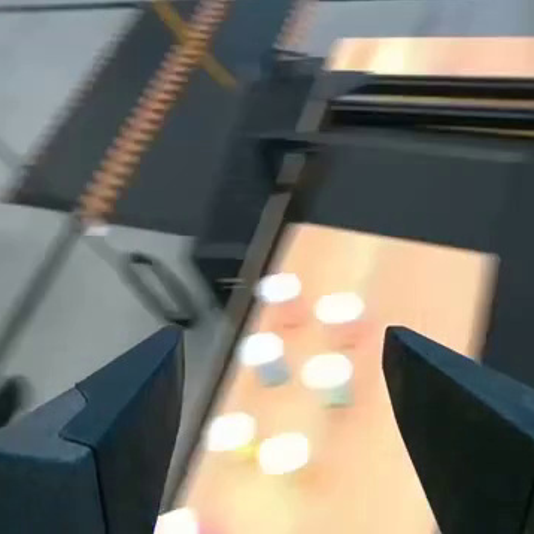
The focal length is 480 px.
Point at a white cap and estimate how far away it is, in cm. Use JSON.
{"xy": [327, 370], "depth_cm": 37.5}
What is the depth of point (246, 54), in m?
2.276
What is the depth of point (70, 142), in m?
2.240
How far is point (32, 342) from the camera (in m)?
1.676
